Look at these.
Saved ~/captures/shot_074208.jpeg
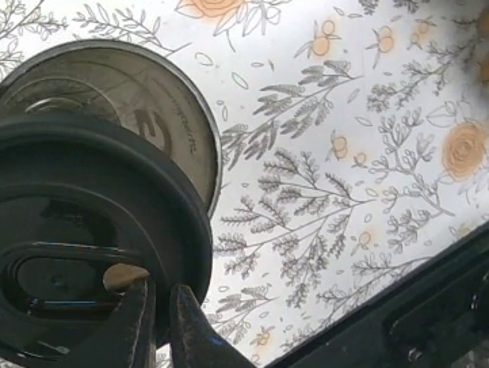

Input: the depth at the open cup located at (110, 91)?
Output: 0.177 m.
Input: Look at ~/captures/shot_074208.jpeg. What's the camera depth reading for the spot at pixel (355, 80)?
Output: 0.340 m.
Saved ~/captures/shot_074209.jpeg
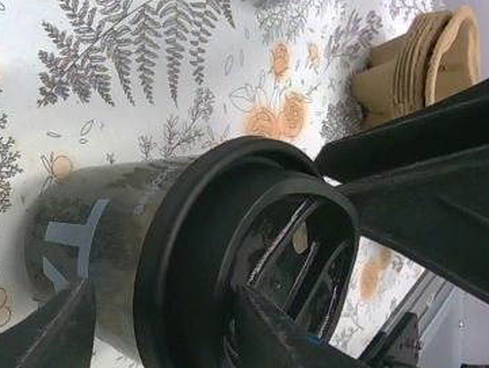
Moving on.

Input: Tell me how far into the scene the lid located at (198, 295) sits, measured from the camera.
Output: 0.136 m.
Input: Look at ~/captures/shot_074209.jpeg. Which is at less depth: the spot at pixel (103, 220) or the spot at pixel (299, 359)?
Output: The spot at pixel (299, 359).
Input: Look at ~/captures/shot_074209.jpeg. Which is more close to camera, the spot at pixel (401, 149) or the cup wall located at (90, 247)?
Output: The cup wall located at (90, 247).
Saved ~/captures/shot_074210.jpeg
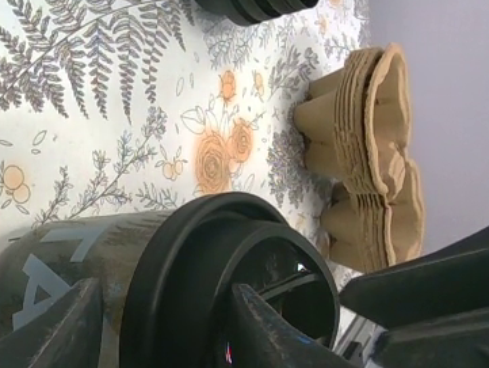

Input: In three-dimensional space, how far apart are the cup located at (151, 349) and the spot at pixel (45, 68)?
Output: 0.142 m.
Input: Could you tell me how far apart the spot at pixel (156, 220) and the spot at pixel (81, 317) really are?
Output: 0.059 m.
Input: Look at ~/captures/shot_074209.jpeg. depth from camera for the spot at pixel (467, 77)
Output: 0.462 m.
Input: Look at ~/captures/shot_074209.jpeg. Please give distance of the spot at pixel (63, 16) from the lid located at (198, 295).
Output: 0.143 m.
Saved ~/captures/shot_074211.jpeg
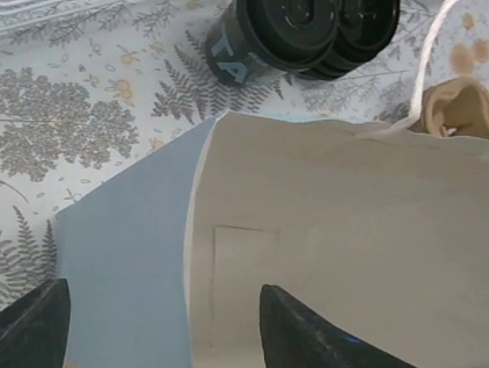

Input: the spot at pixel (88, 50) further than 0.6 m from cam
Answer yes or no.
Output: No.
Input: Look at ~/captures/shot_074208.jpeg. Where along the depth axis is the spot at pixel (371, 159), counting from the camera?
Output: 0.359 m.
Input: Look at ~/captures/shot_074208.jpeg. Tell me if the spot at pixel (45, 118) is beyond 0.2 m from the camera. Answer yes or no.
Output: No.
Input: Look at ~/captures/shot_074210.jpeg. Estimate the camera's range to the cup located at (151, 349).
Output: 0.131 m.
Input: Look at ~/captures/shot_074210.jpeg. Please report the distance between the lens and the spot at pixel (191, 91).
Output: 0.319 m.
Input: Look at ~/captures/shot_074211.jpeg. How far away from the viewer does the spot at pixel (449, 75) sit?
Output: 0.671 m.
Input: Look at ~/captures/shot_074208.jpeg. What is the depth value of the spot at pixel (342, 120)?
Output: 0.341 m.
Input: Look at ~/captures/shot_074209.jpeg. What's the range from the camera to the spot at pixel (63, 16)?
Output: 0.219 m.
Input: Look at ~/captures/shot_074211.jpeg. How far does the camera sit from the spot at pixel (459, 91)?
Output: 0.590 m.
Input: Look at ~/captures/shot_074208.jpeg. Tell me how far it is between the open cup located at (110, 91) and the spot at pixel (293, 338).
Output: 0.236 m.
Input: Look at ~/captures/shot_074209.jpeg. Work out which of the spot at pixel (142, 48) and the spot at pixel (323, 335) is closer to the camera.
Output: The spot at pixel (323, 335).
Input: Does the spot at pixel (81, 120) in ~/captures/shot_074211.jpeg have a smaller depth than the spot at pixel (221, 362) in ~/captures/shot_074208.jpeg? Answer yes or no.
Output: No.
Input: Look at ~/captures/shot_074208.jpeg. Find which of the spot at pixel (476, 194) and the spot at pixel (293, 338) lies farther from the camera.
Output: The spot at pixel (476, 194).
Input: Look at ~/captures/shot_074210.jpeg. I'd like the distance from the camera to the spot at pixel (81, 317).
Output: 0.110 m.
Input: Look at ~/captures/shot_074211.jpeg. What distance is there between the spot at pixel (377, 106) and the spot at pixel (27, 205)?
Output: 0.384 m.
